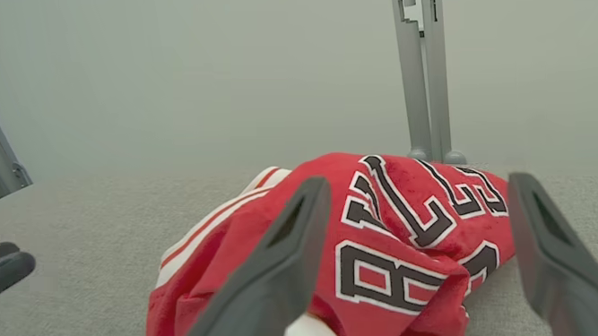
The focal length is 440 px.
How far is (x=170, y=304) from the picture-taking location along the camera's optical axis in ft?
0.791

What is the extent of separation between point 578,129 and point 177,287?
0.656 meters

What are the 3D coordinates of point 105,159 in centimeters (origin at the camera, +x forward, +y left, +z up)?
(113.8, 43.3, 2.0)

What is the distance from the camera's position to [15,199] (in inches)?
25.42

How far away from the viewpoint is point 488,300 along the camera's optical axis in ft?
0.864

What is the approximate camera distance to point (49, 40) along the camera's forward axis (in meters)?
1.032

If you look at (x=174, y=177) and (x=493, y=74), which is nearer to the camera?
(x=174, y=177)

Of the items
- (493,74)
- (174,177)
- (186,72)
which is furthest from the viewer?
(186,72)

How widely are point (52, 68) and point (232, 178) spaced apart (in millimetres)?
732

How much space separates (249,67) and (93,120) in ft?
1.410

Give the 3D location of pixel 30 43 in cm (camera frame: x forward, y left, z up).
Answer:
(105.8, 55.6, 26.5)

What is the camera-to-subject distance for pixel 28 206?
0.601m

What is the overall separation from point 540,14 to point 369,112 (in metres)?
0.332

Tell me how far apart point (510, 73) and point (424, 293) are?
1.830 ft

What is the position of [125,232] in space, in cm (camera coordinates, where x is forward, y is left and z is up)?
(46.2, 15.8, -6.0)

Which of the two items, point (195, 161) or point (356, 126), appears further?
point (195, 161)

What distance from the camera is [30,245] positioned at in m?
0.487

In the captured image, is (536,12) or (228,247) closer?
(228,247)

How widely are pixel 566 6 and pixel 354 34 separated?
33.8cm

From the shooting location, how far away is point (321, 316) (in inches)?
8.43

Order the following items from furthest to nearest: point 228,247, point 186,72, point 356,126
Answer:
point 186,72 → point 356,126 → point 228,247

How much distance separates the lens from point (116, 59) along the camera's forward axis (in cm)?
98.3

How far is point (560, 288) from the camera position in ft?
0.232
